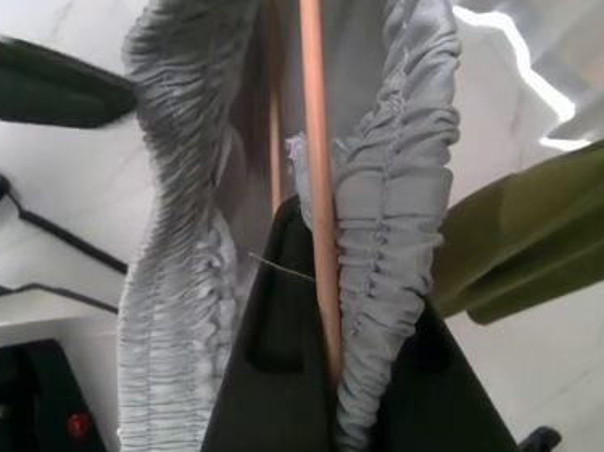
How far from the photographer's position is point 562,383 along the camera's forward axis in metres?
1.156

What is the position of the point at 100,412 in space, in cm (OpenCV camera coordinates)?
(-29.8, 27.7, 75.6)

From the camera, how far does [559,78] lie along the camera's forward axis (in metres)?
1.288

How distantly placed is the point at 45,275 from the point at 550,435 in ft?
3.543

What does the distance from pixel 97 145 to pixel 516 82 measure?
104.2 centimetres

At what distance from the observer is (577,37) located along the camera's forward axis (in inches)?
47.34

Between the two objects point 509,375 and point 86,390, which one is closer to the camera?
point 86,390

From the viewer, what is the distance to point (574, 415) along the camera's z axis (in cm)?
113.9

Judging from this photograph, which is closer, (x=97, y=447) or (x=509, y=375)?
(x=97, y=447)

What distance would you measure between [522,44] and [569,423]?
0.921 metres

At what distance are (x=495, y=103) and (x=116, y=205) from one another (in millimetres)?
948

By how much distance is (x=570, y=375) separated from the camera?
116.4 centimetres

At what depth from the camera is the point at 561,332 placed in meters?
1.187

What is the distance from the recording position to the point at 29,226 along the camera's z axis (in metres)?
1.047

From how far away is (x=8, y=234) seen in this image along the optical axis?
3.393 ft

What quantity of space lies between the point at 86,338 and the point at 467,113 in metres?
1.007

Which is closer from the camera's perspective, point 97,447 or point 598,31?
point 97,447

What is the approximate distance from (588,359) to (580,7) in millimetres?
789

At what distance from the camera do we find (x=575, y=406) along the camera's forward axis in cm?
114.6

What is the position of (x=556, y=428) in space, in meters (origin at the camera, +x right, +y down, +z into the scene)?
(0.544, 0.434, 1.122)

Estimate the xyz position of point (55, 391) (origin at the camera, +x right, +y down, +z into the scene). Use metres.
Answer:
(-0.364, 0.245, 0.752)
